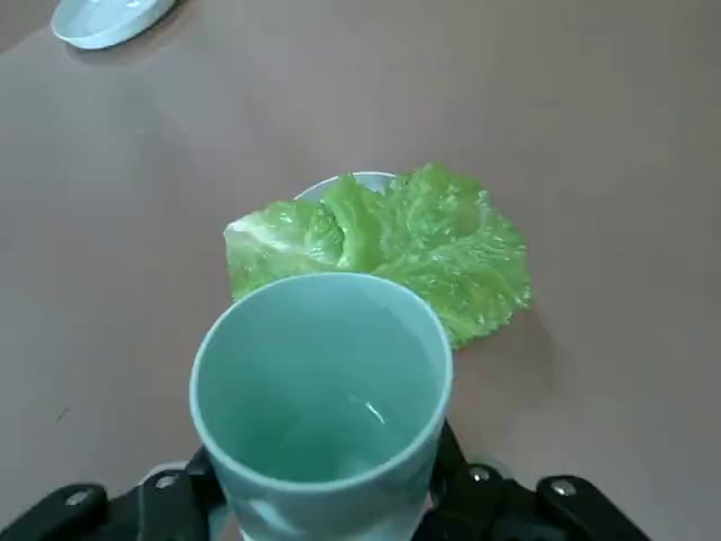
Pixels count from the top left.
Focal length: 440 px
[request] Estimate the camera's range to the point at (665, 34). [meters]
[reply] 0.316 m
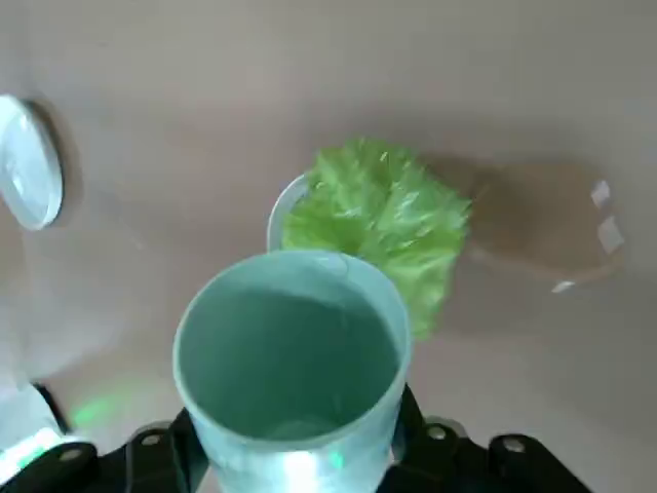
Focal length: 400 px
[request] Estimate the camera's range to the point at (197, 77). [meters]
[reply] 0.365 m
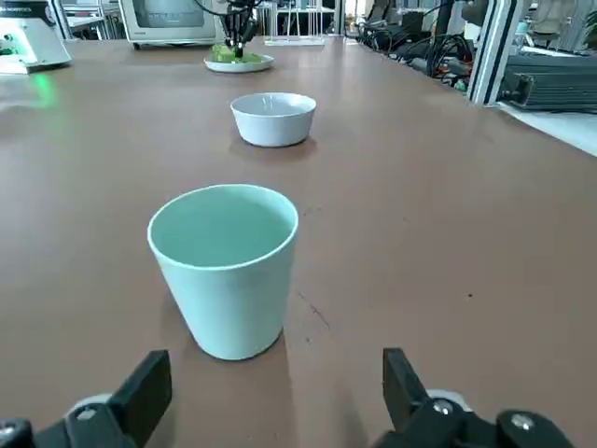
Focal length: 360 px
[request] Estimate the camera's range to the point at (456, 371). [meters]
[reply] 0.207 m
